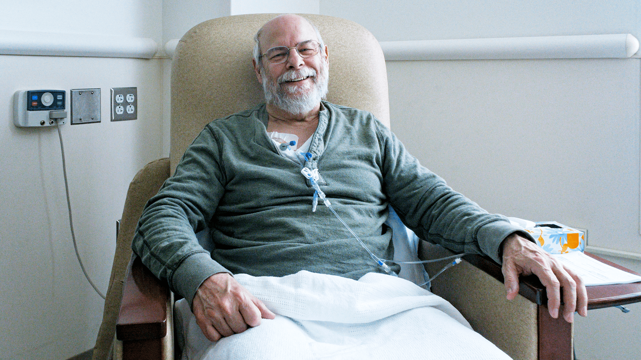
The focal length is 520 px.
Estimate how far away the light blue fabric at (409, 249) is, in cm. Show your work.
Endpoints: (389, 205), (409, 281)
True size ≈ 20.7 cm
Size in the image = √((409 − 389)² + (281 − 205)²) = 79 px
Distance = focal length × true size / size in the image = 520 × 20.7 / 79 = 136.3 cm
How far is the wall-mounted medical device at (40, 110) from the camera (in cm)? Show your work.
Endpoints: (13, 106), (67, 106)
True size ≈ 15.7 cm
Size in the image = 67 − 13 = 54 px
Distance = focal length × true size / size in the image = 520 × 15.7 / 54 = 151.2 cm
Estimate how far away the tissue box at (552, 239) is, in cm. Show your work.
Endpoints: (530, 234), (584, 234)
True size ≈ 12.8 cm
Size in the image = 584 − 530 = 54 px
Distance = focal length × true size / size in the image = 520 × 12.8 / 54 = 123.3 cm
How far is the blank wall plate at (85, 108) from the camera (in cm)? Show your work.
Endpoints: (85, 88), (85, 123)
True size ≈ 11.1 cm
Size in the image = 123 − 88 = 35 px
Distance = focal length × true size / size in the image = 520 × 11.1 / 35 = 164.9 cm
